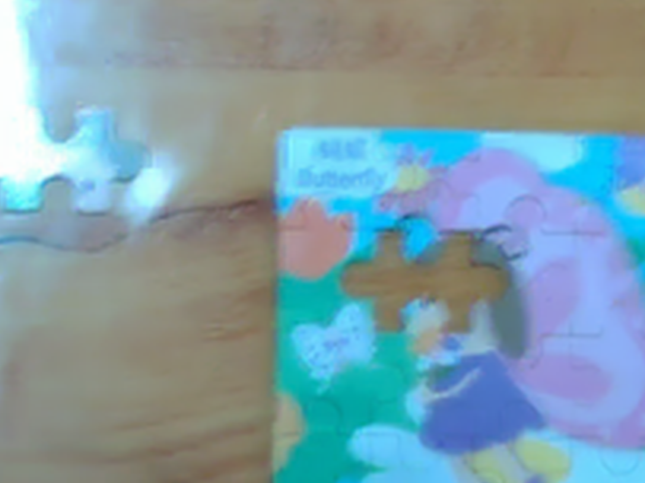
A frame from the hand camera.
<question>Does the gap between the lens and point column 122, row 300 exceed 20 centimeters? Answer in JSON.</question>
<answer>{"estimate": true}</answer>
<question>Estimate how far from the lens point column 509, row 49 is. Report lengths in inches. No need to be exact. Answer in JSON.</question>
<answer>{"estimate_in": 18}</answer>
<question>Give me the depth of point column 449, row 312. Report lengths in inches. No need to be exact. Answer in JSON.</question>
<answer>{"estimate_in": 18}</answer>
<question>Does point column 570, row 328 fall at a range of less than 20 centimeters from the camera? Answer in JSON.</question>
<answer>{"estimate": false}</answer>
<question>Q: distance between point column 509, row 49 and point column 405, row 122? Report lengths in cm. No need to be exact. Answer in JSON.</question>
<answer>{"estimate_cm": 4}</answer>
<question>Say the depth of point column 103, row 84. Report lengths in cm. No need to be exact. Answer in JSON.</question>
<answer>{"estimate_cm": 43}</answer>
